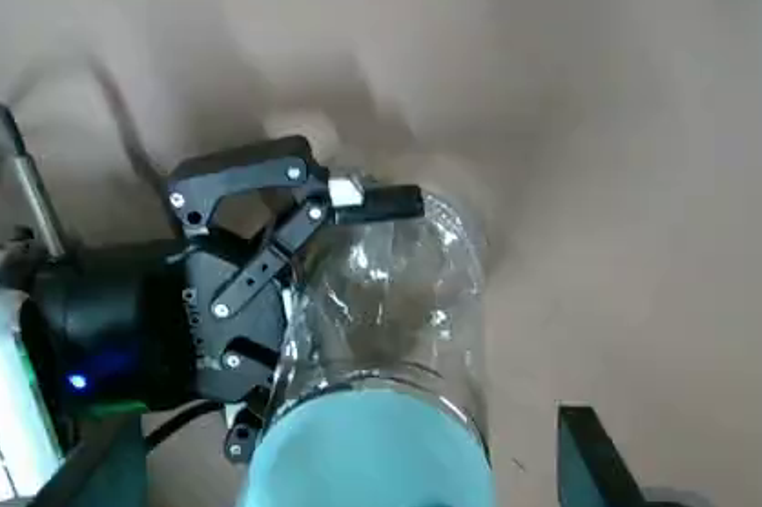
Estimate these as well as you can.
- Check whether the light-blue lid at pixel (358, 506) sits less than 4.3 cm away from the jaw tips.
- Yep.
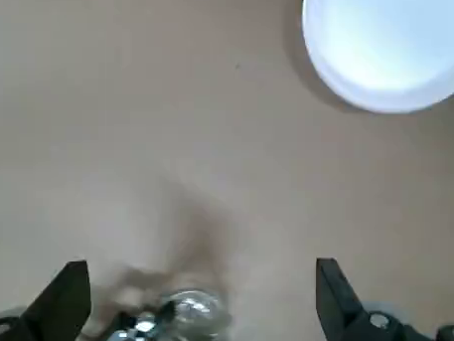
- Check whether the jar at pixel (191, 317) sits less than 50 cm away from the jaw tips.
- Yep.
